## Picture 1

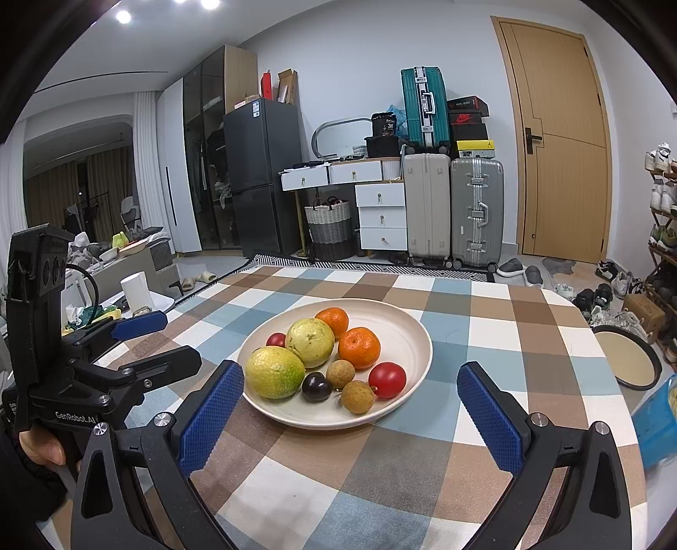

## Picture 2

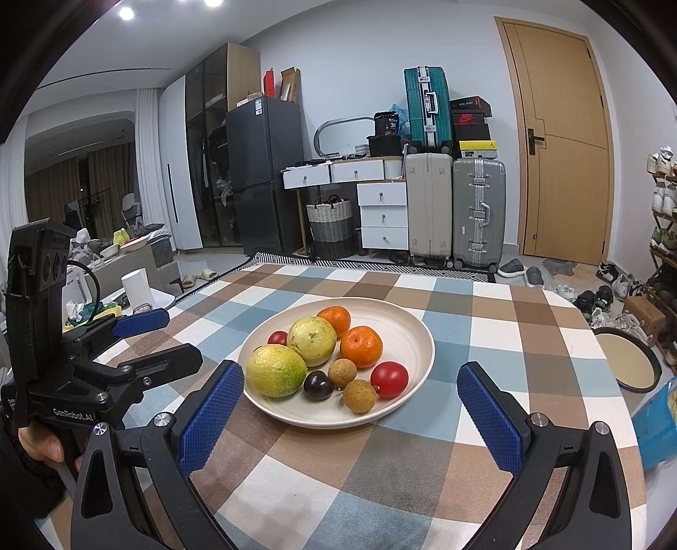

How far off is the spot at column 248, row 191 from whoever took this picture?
2.16 metres.
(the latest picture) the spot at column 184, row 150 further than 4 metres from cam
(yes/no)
No.
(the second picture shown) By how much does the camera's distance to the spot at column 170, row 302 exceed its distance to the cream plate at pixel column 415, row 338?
0.42 metres.
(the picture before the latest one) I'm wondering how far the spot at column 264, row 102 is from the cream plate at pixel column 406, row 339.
2.35 metres.
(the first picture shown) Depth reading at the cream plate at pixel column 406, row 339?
0.29 metres.
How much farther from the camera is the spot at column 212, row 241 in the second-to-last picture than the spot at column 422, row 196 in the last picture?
1.16 metres.
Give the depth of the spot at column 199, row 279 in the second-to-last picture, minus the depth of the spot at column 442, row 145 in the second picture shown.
0.47 metres.
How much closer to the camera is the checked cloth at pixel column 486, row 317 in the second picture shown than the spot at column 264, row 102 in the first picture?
1.38 metres.
